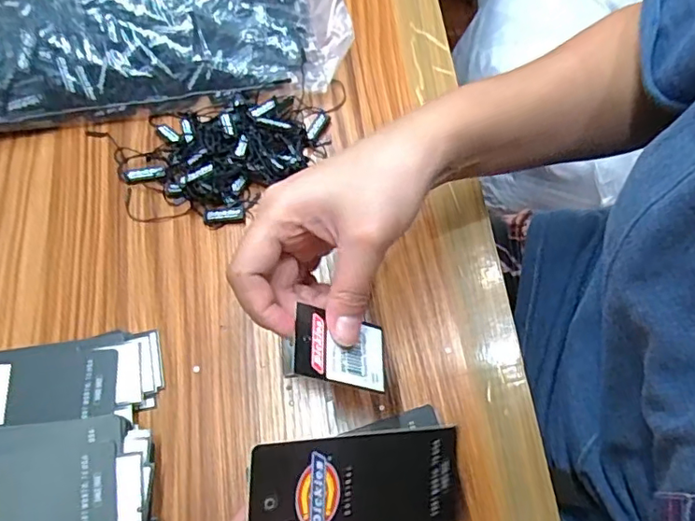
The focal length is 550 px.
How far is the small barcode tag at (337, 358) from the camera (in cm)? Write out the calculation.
Opposite edges: (294, 338), (384, 358)
Actual span ≈ 4.5 cm
Span in the image = sqrt((384 - 294)^2 + (358 - 338)^2) = 92 px
Distance from the camera = focal length * actual span / span in the image = 550 * 4.5 / 92 = 26.9 cm
